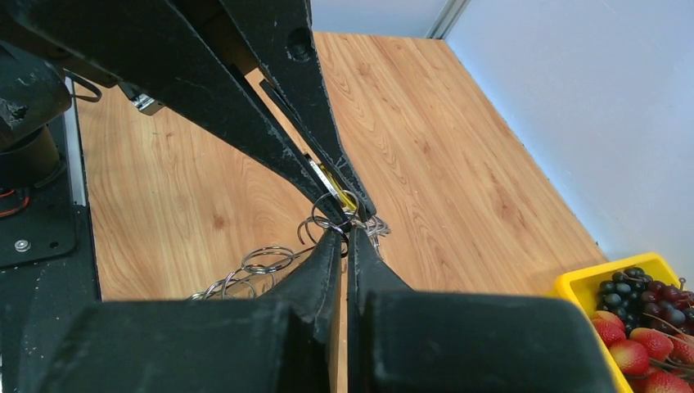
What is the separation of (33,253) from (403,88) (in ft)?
1.873

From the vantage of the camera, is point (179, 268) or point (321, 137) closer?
point (321, 137)

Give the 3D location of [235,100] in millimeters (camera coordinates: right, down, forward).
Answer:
(-29, -25, 93)

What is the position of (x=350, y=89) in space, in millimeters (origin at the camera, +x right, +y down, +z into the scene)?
(12, -176, 591)

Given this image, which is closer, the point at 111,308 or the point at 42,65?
the point at 111,308

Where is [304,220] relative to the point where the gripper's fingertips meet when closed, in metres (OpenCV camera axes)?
(-0.042, 0.014, 0.276)

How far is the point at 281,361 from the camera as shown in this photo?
35mm

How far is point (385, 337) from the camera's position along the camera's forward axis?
3.2cm

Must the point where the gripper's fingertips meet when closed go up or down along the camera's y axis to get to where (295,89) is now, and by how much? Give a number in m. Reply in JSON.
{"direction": "up", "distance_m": 0.048}

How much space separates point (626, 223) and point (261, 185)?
1.971 ft

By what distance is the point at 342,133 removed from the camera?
1.733 ft

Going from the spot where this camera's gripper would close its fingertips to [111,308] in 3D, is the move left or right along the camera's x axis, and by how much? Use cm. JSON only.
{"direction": "left", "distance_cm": 1.7}

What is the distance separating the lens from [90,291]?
308 millimetres

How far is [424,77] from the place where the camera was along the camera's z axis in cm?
69.5

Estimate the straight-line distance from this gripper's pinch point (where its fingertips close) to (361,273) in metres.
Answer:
0.056

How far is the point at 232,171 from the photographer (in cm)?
42.8

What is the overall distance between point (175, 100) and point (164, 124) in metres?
0.393

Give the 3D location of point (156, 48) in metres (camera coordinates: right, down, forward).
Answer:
(-0.039, -0.030, 0.072)

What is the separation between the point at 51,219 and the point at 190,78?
339mm

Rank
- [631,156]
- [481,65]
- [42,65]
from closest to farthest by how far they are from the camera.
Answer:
[42,65]
[631,156]
[481,65]

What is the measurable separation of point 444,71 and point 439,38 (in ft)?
0.548

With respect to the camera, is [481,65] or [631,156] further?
[481,65]

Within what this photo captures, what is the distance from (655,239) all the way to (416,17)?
61.6 cm

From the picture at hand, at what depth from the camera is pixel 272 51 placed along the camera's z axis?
90 millimetres

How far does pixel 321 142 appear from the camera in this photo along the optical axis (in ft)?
0.379

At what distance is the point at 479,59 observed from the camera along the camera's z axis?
768 mm

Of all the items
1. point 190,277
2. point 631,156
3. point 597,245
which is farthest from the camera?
point 597,245
